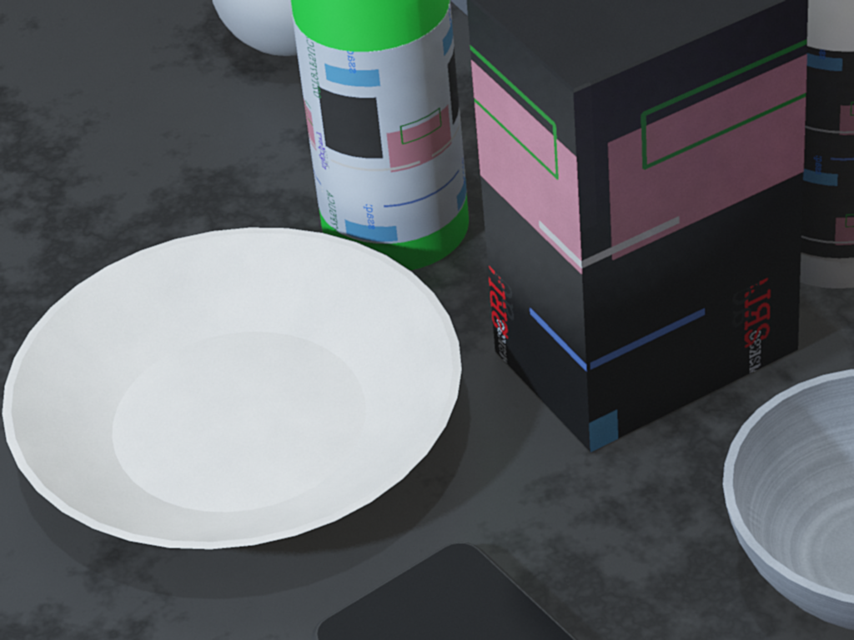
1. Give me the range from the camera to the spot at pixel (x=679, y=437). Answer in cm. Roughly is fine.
90 cm
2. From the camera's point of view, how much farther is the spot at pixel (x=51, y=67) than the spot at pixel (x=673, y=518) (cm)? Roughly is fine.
22 cm
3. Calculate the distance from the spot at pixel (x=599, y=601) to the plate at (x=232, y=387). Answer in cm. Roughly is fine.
17 cm
